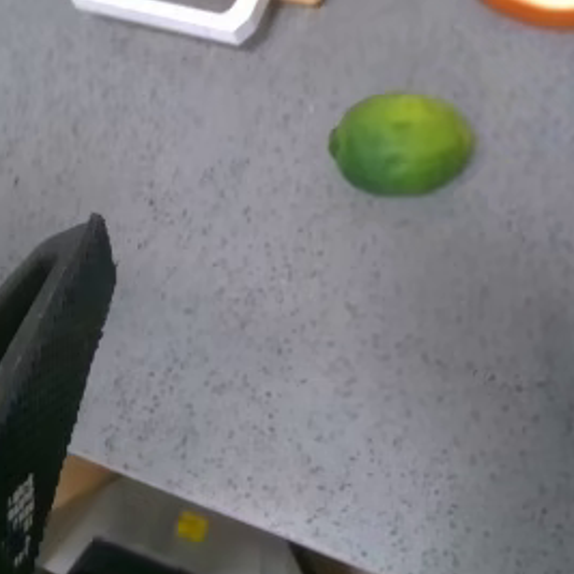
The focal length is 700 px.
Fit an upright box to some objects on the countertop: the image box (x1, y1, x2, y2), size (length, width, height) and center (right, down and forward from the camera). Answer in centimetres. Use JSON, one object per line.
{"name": "green lime", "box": [329, 92, 473, 196], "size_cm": [8.3, 5.3, 5.8], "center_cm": [7.0, -7.9, 43.0]}

